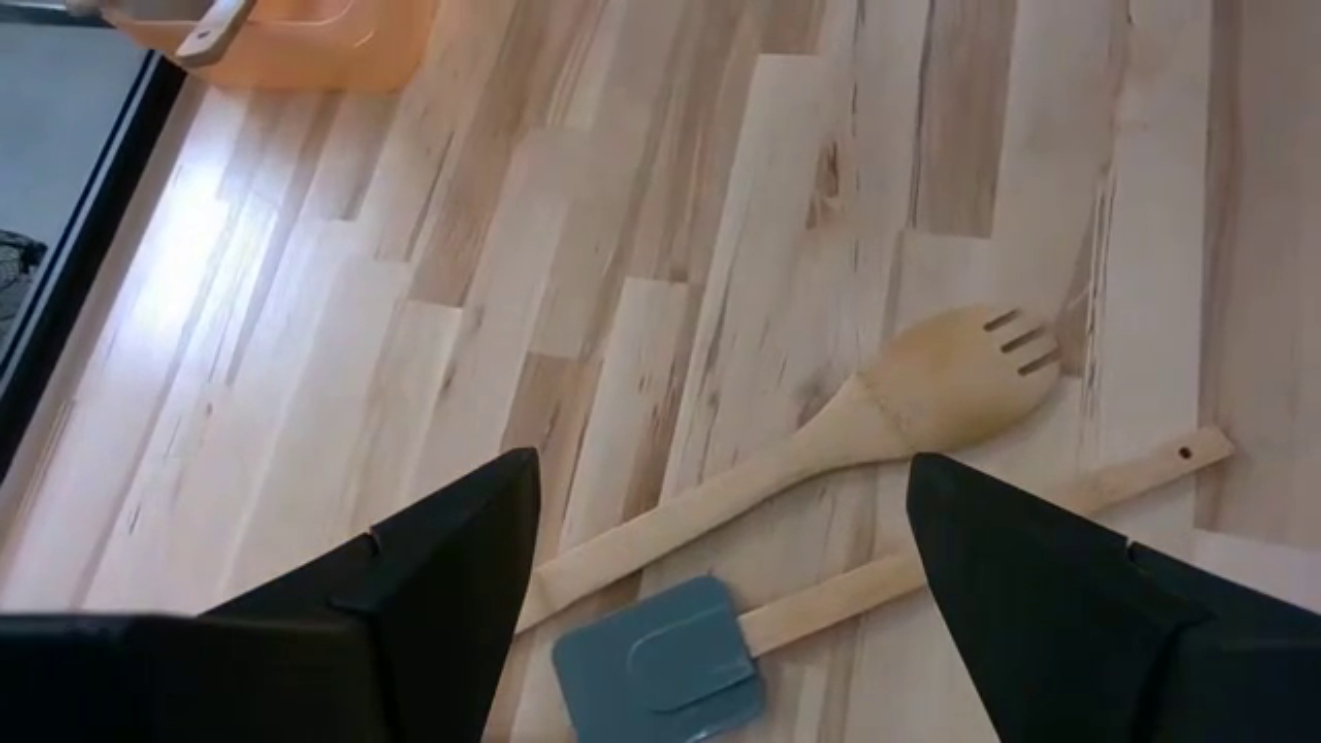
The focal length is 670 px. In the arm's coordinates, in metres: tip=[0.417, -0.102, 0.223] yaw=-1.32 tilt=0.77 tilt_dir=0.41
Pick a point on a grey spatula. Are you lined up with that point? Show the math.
Grey spatula: pixel (661, 657)
Going straight down, the gripper lands at: (761, 601)
Offset right in the picture ≈ -0.045 m
Offset up in the picture ≈ -0.023 m
Picture right, in the arm's axes = (cos(yaw), sin(yaw)) = (cos(-1.32), sin(-1.32)) = (0.248, -0.969)
Picture up, in the arm's axes = (-sin(yaw), cos(yaw)) = (0.969, 0.248)
Move = offset right × picture right + offset up × picture up = -0.045 × (0.248, -0.969) + (-0.023) × (0.969, 0.248) = (-0.033, 0.038) m
New position = tip + move = (0.417, -0.102) + (-0.033, 0.038) = (0.384, -0.064) m
Length of the move = √((-0.033)² + 0.038²) = 0.050 m
Lined up (within 0.02 m)? 0.050 ≥ 0.02, so no
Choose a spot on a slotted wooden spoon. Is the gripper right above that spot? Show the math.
Slotted wooden spoon: pixel (909, 403)
Going straight down, the gripper lands at: (761, 601)
Offset right in the picture ≈ 0.070 m
Offset up in the picture ≈ 0.081 m
Picture right, in the arm's axes = (cos(yaw), sin(yaw)) = (cos(-1.32), sin(-1.32)) = (0.248, -0.969)
Picture up, in the arm's axes = (-sin(yaw), cos(yaw)) = (0.969, 0.248)
Move = offset right × picture right + offset up × picture up = 0.070 × (0.248, -0.969) + 0.081 × (0.969, 0.248) = (0.096, -0.048) m
New position = tip + move = (0.417, -0.102) + (0.096, -0.048) = (0.513, -0.150) m
Length of the move = √(0.096² + (-0.048)²) = 0.107 m
Lined up (within 0.02 m)? 0.107 ≥ 0.02, so no
